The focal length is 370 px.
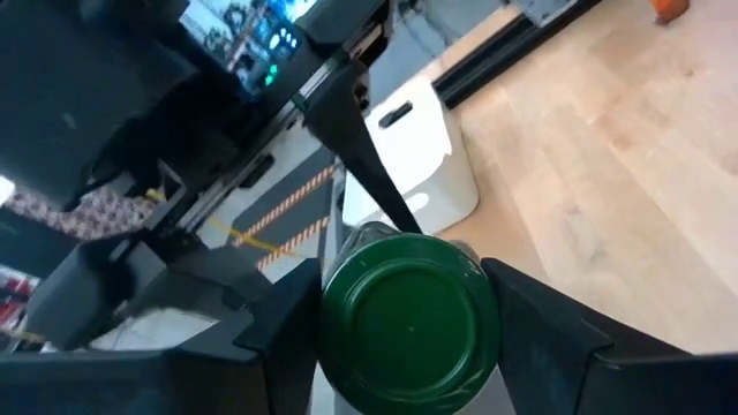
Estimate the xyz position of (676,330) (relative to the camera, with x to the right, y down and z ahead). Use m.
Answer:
(0.190, 0.074, 0.231)

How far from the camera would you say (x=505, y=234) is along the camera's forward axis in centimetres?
36.2

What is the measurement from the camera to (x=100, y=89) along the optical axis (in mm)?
93

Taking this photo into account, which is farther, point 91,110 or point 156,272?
point 156,272

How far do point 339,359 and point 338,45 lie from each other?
103 millimetres

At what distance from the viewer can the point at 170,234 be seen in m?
0.157

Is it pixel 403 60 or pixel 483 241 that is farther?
pixel 403 60

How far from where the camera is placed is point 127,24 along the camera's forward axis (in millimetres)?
91

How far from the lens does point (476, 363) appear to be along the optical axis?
3.42 inches

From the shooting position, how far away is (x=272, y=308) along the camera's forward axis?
0.071 meters

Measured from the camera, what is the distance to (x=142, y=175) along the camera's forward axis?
0.135m

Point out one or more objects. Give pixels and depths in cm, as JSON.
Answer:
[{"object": "green lid", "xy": [411, 323], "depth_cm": 8.7}]

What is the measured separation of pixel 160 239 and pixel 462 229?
0.311 meters

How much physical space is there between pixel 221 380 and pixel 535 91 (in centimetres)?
48.1

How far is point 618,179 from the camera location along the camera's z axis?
312 millimetres

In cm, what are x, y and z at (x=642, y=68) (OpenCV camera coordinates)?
(26.0, -13.7, 35.4)

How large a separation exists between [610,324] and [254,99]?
0.460ft
